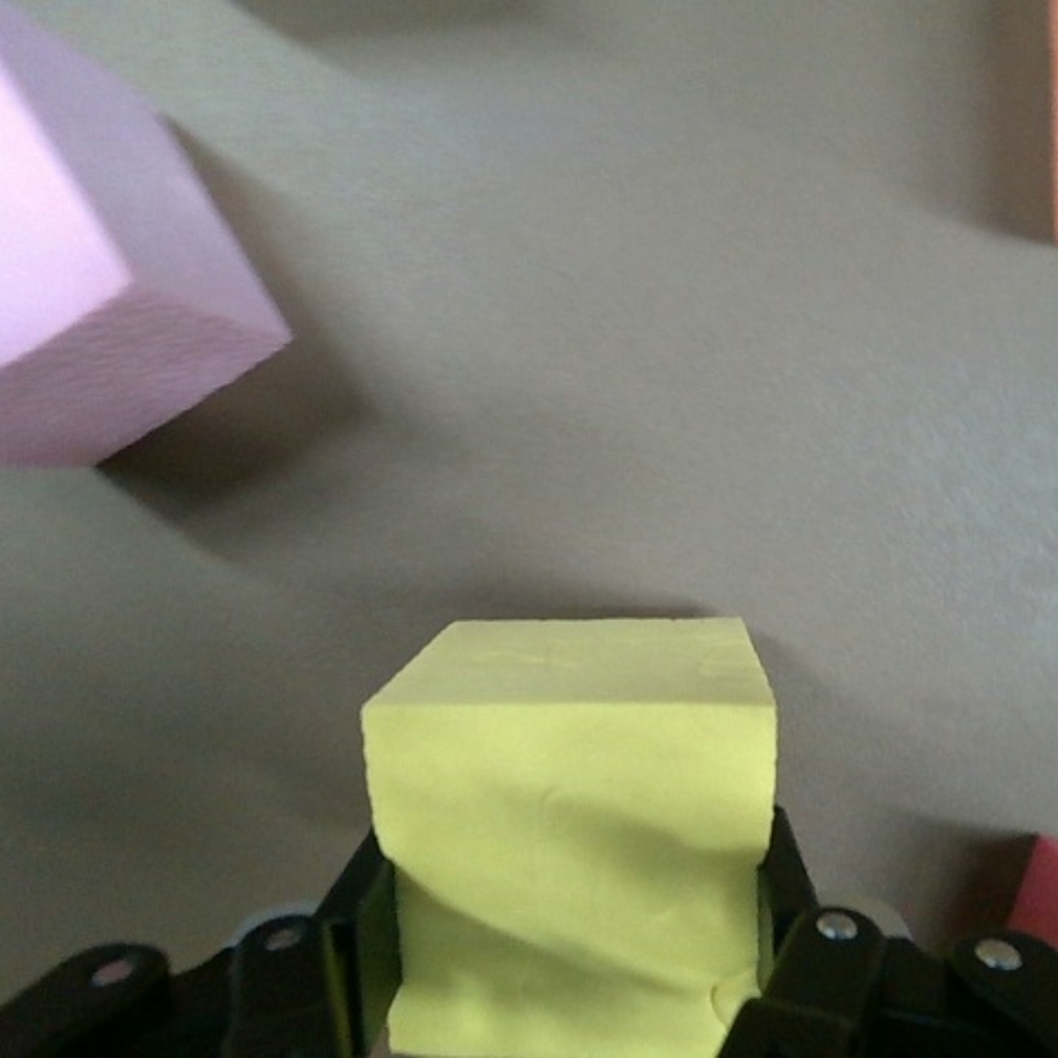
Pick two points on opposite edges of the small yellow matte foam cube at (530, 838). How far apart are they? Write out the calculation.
True span ≈ 6.0 cm
Edges: (380, 838), (768, 838)
Apparent span = 768 - 380 = 388 px
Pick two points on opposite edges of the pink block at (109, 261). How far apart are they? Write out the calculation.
True span ≈ 8.0 cm
Edges: (109, 73), (109, 452)
Apparent span = 452 - 73 = 379 px
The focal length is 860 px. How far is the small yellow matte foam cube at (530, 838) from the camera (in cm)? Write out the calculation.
Distance from the camera = focal length × true span / apparent span = 860 × 6.0 / 388 = 13.3 cm
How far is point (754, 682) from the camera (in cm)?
13.9
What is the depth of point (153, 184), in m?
0.170
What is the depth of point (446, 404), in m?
0.201
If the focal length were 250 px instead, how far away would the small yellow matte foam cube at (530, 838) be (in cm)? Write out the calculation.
Distance from the camera = focal length × true span / apparent span = 250 × 6.0 / 388 = 3.9 cm
